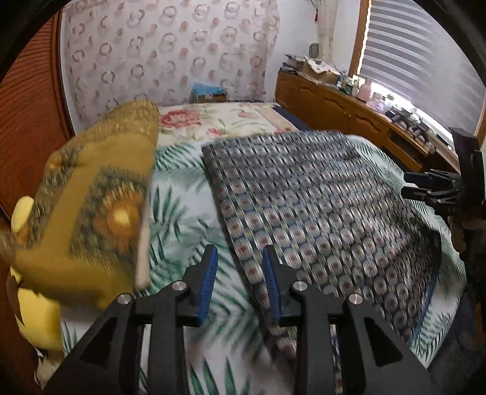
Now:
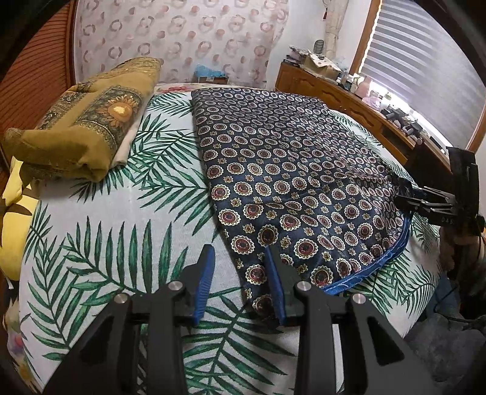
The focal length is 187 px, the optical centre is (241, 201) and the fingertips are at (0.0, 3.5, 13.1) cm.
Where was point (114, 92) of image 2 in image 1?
[108, 181]
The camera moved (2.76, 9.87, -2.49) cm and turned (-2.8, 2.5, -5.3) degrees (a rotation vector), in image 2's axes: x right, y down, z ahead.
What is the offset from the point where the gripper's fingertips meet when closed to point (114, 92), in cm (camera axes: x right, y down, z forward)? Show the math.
In image 1: (108, 181)
Lens distortion: too large to triangulate
Estimated depth ≈ 16.4 cm
Right of the camera ≈ -16.0 cm
Down from the camera ≈ -13.8 cm
Offset = (right, down, depth) − fingertips = (-16.0, -13.8, 16.4) − (0.0, 3.5, 13.1) = (-16.0, -17.3, 3.3) cm
Between the fingers? no
